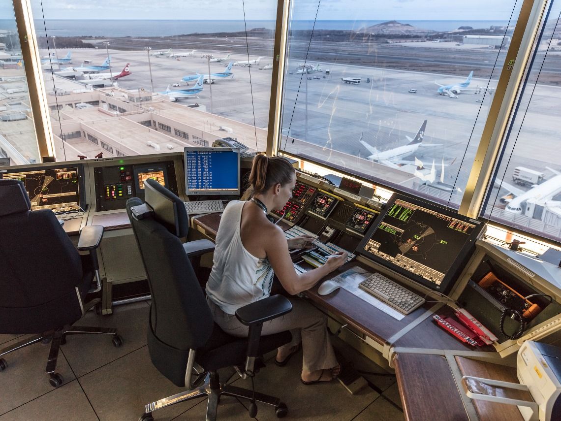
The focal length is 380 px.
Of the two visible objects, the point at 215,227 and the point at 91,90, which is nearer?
the point at 215,227

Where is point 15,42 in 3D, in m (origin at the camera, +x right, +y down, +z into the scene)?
(-2.00, -1.27, 2.93)

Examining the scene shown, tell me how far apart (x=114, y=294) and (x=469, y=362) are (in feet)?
8.44

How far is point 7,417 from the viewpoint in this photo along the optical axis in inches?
79.7

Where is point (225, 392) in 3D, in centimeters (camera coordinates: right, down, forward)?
(-29, 96, 203)

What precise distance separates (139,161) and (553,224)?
9.17 ft

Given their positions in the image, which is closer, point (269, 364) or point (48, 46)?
point (269, 364)

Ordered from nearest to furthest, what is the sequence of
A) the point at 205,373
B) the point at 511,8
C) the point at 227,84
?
1. the point at 205,373
2. the point at 511,8
3. the point at 227,84

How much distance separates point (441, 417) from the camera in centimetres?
122

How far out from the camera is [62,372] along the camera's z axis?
7.63 feet

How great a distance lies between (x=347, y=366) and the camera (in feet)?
7.71

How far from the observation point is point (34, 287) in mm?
2004

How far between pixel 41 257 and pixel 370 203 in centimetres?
180

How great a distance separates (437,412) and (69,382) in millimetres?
2048

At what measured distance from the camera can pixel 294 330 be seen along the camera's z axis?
2030mm

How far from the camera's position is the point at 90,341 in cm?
257

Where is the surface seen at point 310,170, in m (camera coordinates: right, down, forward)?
(0.27, -0.36, 3.40)

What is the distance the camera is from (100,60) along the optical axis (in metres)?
3.32

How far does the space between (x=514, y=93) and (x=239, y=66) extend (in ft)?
7.85

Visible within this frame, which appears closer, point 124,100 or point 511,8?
point 511,8

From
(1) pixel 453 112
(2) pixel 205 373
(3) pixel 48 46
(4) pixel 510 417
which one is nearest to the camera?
(4) pixel 510 417

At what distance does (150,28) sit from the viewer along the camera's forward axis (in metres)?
3.34

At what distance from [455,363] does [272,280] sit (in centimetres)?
95
